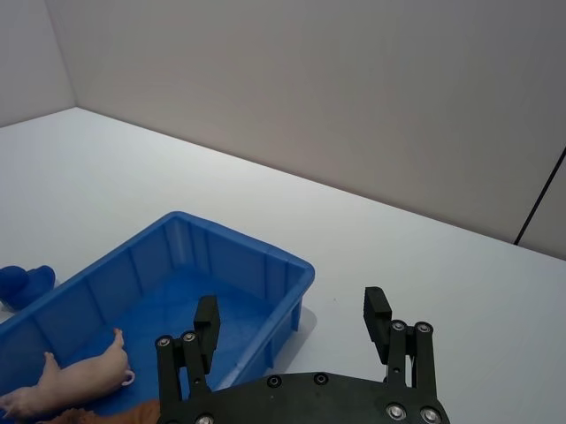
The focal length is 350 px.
<question>Say whether the surface at (187, 183) is located less than 90 centimeters from the camera that shot this.</question>
<answer>Yes.</answer>
<question>I want the depth gap: how far behind the surface at (470, 31) is the surface at (236, 162) in centimetres?</question>
<answer>The surface at (236, 162) is 25.4 centimeters farther back.</answer>
<question>ok so the surface at (494, 63) and the surface at (72, 372), which one is further away from the camera in this shot</question>
<answer>The surface at (494, 63) sits farther back.</answer>
<question>How far off is the surface at (447, 261) from whoever took this picture in centimetres?</question>
<answer>43.7 centimeters, roughly.</answer>
